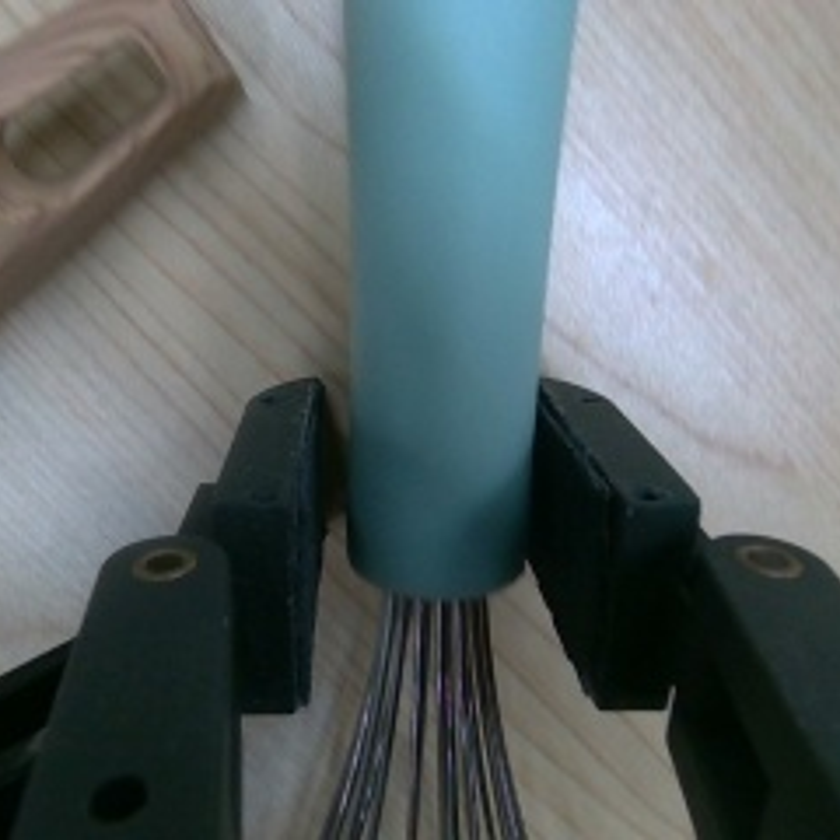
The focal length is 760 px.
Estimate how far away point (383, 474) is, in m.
0.082
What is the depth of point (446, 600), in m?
0.085
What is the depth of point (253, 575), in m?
0.071
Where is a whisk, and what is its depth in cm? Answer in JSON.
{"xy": [456, 61], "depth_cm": 6.6}
